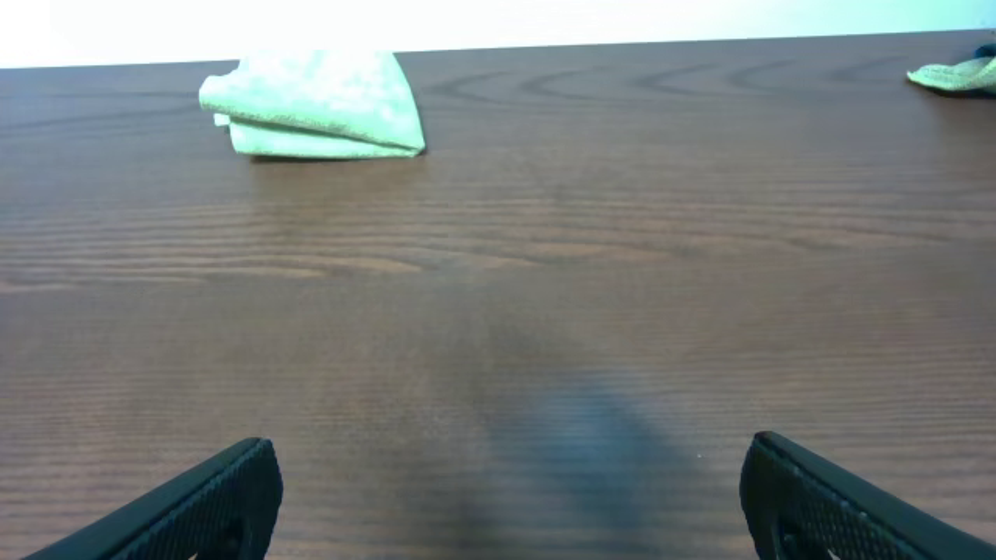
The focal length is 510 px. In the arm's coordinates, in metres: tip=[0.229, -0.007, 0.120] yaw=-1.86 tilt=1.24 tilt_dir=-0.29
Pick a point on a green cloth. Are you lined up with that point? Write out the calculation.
Green cloth: pixel (319, 103)
Where the gripper would land if it went straight down: below the image
Error right in the image ~ -0.138 m
Error up in the image ~ 0.318 m
Image right, in the arm's axes = (cos(yaw), sin(yaw)) = (cos(-1.86), sin(-1.86)) = (-0.285, -0.958)
Image up, in the arm's axes = (-sin(yaw), cos(yaw)) = (0.958, -0.285)
Move = error right * image right + error up * image up = -0.138 * (-0.285, -0.958) + 0.318 * (0.958, -0.285) = (0.344, 0.042) m
Target = tip + move = (0.229, -0.007) + (0.344, 0.042) = (0.573, 0.035) m
Distance to move = sqrt(0.344**2 + 0.042**2) = 0.347 m
Lined up (within 0.02 m)? 0.347 >= 0.02, so no
